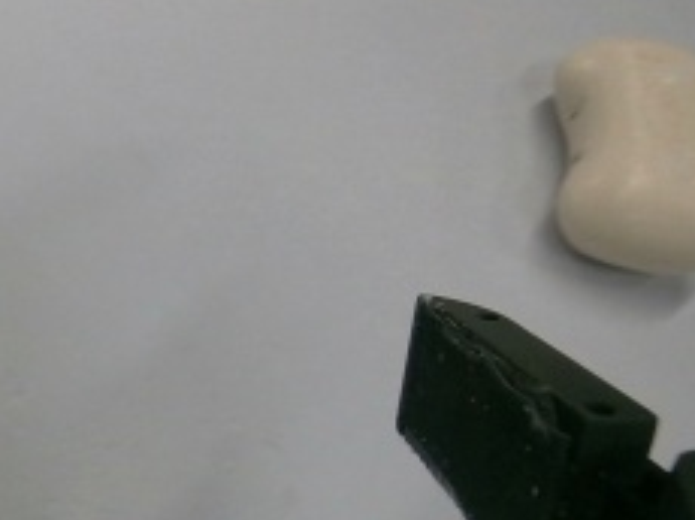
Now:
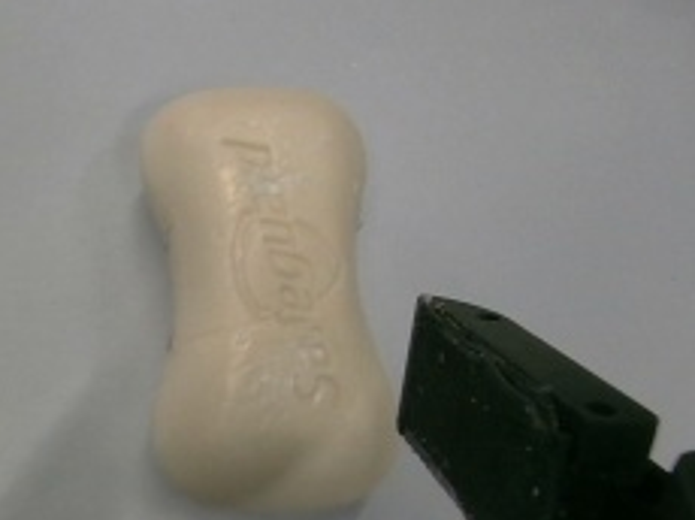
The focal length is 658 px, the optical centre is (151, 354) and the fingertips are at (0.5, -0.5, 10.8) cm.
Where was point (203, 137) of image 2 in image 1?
[622, 49]
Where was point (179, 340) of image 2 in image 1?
[592, 151]
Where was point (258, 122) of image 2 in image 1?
[655, 48]
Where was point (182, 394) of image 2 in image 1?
[595, 176]
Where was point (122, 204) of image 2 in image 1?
[525, 107]
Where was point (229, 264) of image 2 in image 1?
[638, 108]
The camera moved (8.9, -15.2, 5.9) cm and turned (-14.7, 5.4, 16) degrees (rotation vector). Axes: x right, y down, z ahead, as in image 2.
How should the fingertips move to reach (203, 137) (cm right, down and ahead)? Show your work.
Same point in image 1: (622, 49)
Lens distortion: small
Without the rotation = (622, 49) rotated by (14.7, -5.4, -16) degrees = (477, -296)
Parallax in y = -296 − 137 = -433 px
Pixels from centre = -296 − 354 = -650 px
Depth = (focal length × move down − pixels from centre × move ahead) ÷ parallax = (658 × (-15.2) − (-650) × 5.9) ÷ (-433) = (-10001.6 − (-3835)) ÷ (-433) = -6166.6 ÷ (-433) = 14.2 cm
Right of the camera = (x − centre x) × depth ÷ focal length = (203 − 151) × 14.2 ÷ 658 = 1.1 cm
Down from the camera = (y − centre y) × depth ÷ focal length = (137 − 354) × 14.2 ÷ 658 = -4.7 cm
Offset = (right, down, depth) − fingertips = (1.1, -4.7, 14.2) − (0.5, -0.5, 10.8) = (0.6, -4.2, 3.4) cm
Would the fingertips close on that exact spot? no
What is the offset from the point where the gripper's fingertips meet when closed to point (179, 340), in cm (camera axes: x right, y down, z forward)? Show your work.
Same point in image 1: (592, 151)
Lens distortion: small
Without the rotation = (592, 151) rotated by (14.7, -5.4, -16) degrees = (461, -157)
Parallax in y = -157 − 340 = -497 px
Pixels from centre = -157 − 354 = -511 px
Depth = (focal length × move down − pixels from centre × move ahead) ÷ parallax = (658 × (-15.2) − (-511) × 5.9) ÷ (-497) = (-10001.6 − (-3014.9)) ÷ (-497) = -6986.7 ÷ (-497) = 14.1 cm
Right of the camera = (x − centre x) × depth ÷ focal length = (179 − 151) × 14.1 ÷ 658 = 0.6 cm
Down from the camera = (y − centre y) × depth ÷ focal length = (340 − 354) × 14.1 ÷ 658 = -0.3 cm
Offset = (right, down, depth) − fingertips = (0.6, -0.3, 14.1) − (0.5, -0.5, 10.8) = (0.1, 0.2, 3.3) cm
Would the fingertips close on that exact spot? no
